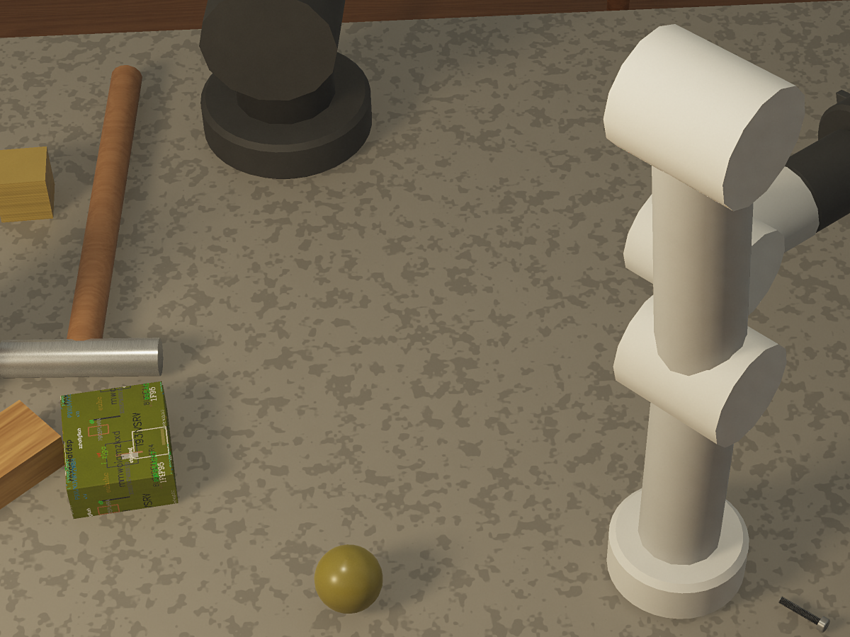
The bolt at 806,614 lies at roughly one hundred twenty-one centimetres from the camera.
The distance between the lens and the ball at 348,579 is one hundred twenty centimetres.
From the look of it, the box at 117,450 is one hundred twenty-eight centimetres from the camera.
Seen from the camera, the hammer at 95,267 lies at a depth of one hundred forty-one centimetres.
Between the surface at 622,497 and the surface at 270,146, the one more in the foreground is the surface at 622,497.
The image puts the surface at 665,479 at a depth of one hundred fifteen centimetres.
